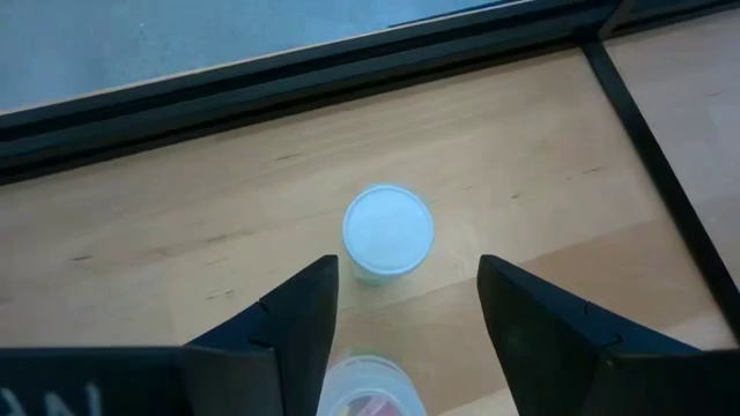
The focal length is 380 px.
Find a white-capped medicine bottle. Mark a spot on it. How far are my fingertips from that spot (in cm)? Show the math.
Where the fingertips would meet: pixel (408, 276), depth ≈ 11.0 cm
White-capped medicine bottle: pixel (389, 231), depth ≈ 10.5 cm
Ahead = object depth − fingertip depth = 10.5 − 11.0 = -0.5 cm
Right of the fingertips ≈ -0.6 cm
Down from the fingertips ≈ -1.3 cm
Straight-line distance = √(ahead² + right² + down²) = √((-0.5)² + (-0.6)² + (-1.3)²) = 1.5 cm
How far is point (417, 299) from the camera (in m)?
0.163
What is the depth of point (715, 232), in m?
0.179
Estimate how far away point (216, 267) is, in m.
0.161
